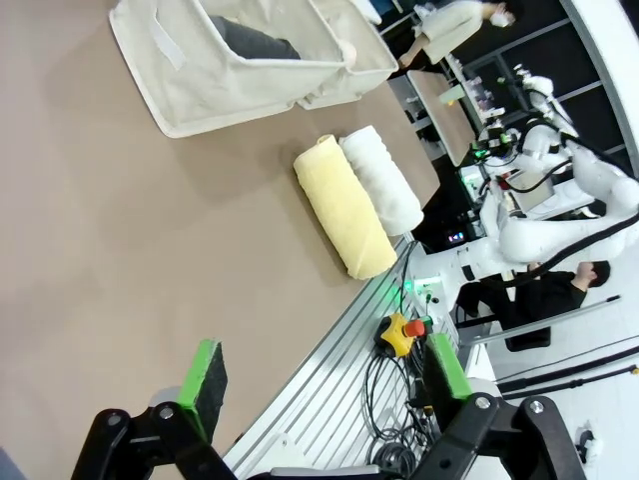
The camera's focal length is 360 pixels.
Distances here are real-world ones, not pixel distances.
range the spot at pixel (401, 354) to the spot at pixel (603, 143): 4.39 metres
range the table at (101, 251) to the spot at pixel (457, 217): 2.02 metres
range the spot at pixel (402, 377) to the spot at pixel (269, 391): 0.57 metres
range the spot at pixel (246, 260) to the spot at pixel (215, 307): 0.08 metres
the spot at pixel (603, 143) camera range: 3.32 metres
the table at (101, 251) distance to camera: 0.29 metres
